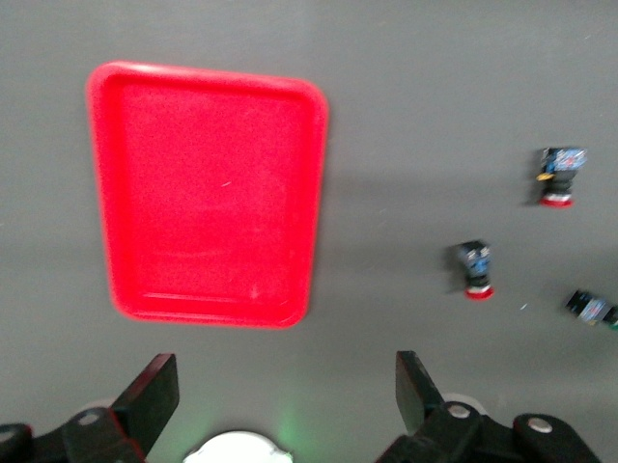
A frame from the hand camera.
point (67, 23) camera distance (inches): 16.2
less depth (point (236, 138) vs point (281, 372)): point (236, 138)
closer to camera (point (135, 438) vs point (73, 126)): point (135, 438)
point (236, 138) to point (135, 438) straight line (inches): 15.5
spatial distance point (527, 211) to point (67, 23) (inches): 24.1
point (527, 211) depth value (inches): 20.2
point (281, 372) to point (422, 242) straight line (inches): 12.0
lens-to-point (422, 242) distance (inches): 20.7
